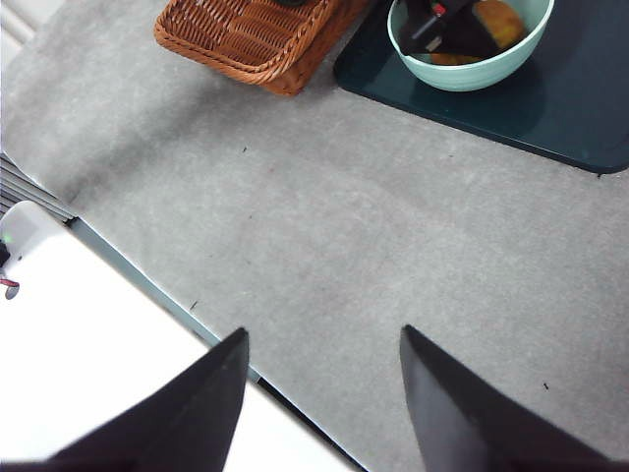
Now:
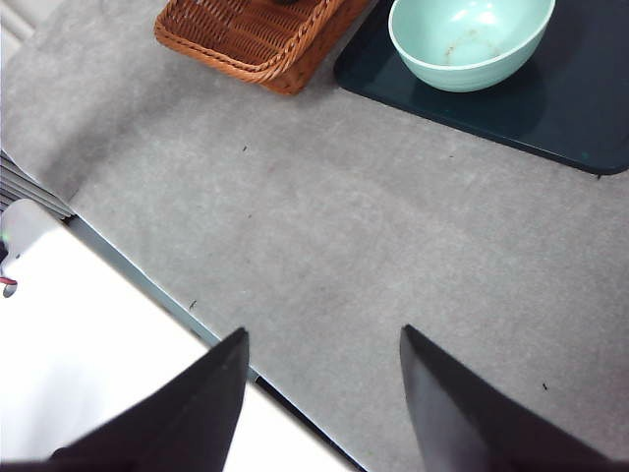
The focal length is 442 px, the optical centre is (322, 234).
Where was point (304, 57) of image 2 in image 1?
[303, 57]
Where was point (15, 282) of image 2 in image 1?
[17, 284]
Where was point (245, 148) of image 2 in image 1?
[245, 149]
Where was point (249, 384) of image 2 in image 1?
[249, 385]
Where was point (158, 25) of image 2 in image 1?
[158, 26]
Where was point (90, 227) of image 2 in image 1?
[92, 229]
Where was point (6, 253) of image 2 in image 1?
[8, 255]
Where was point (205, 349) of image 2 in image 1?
[206, 349]
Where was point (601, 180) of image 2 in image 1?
[602, 179]
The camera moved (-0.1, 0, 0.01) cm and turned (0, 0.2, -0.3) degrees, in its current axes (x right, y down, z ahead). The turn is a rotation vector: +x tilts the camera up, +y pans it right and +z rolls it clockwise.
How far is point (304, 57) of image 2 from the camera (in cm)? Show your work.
Same point in image 1: (303, 57)
Lens distortion: small
Without the rotation = (303, 57) rotated by (0, -0.2, 0.3) degrees = (302, 57)
Shift in x = 302 - 304 = -2 px, too small to triangulate
Depth by eye ~ 41.0 cm
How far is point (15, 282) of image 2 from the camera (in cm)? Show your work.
Same point in image 1: (17, 284)
Lens distortion: small
Without the rotation = (17, 284) rotated by (0, -0.2, 0.3) degrees = (14, 283)
Shift in x = 14 - 15 = -1 px, too small to triangulate
Depth by eye ~ 46.7 cm
